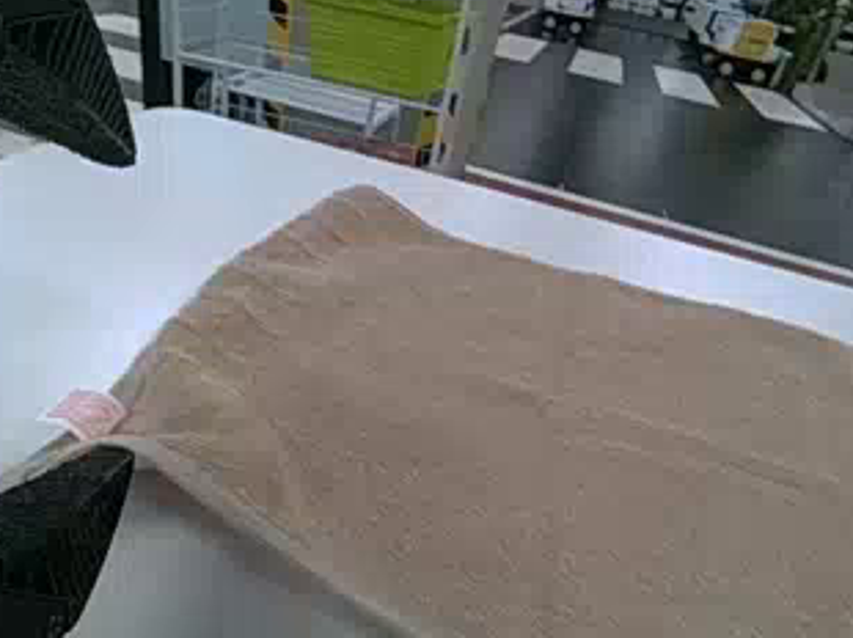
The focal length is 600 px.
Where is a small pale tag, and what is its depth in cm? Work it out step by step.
Location: (89, 411)
Opposite edges: (70, 431), (107, 394)
Size in the image = √((107 - 70)² + (431 - 394)²) = 52 px
Actual size ≈ 2.2 cm
Distance from the camera = focal length · actual size / size in the image = 600 · 2.2 / 52 = 25.4 cm
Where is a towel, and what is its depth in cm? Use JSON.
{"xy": [546, 452], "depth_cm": 28.1}
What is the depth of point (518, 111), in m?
4.30
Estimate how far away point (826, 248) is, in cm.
292.4
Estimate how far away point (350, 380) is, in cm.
30.4
